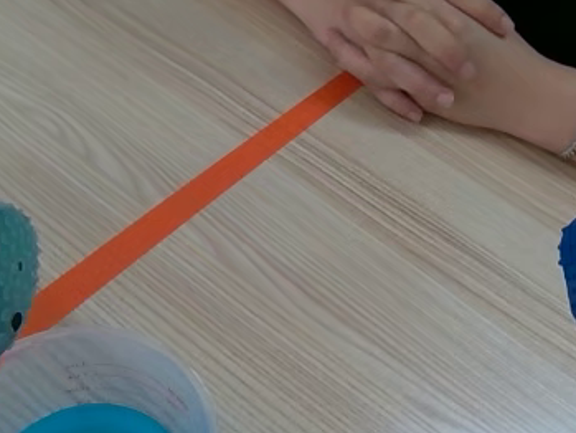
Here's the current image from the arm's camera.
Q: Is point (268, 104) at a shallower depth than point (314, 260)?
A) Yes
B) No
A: B
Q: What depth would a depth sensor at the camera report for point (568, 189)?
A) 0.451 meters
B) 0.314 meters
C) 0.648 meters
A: A
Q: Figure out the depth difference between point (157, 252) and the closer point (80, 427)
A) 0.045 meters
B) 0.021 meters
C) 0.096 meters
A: C
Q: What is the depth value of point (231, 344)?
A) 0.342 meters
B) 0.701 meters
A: A
